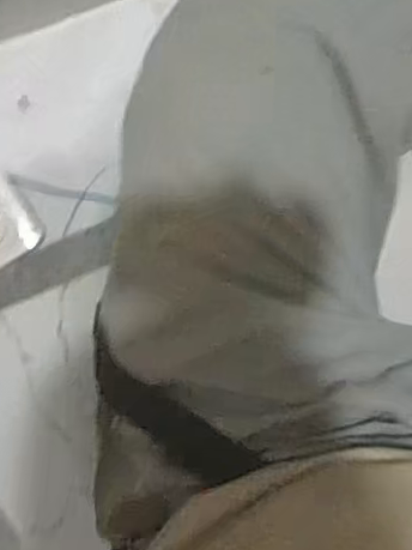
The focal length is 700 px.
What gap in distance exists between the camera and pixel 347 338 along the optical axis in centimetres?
46.5

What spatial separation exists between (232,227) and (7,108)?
12.55 inches

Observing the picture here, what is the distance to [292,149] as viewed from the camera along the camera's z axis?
0.42 m

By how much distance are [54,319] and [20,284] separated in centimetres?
4.3

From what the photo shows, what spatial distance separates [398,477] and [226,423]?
0.347ft

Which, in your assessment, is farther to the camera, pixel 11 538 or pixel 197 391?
pixel 11 538

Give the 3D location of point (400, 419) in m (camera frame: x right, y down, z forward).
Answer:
(0.126, 0.093, 0.454)

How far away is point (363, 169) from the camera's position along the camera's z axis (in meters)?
0.46

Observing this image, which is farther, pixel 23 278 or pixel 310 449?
pixel 23 278

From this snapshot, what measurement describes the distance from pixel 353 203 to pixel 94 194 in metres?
0.26

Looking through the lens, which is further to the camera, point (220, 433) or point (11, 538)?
point (11, 538)

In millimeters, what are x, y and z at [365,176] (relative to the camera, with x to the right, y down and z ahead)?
(108, -66, 468)

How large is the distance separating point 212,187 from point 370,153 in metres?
0.13

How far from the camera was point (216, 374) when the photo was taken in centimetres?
43.4

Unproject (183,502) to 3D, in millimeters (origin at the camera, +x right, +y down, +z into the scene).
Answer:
(-14, 141, 442)

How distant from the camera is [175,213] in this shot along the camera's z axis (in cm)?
40.8

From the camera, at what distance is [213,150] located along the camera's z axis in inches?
15.76

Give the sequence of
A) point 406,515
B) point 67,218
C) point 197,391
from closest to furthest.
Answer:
point 406,515 < point 197,391 < point 67,218

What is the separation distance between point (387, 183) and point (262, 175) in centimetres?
12.9

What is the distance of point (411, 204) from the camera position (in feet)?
1.95

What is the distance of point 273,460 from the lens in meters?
0.44

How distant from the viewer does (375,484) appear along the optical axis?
407 millimetres

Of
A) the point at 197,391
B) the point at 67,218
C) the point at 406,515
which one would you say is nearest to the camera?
the point at 406,515
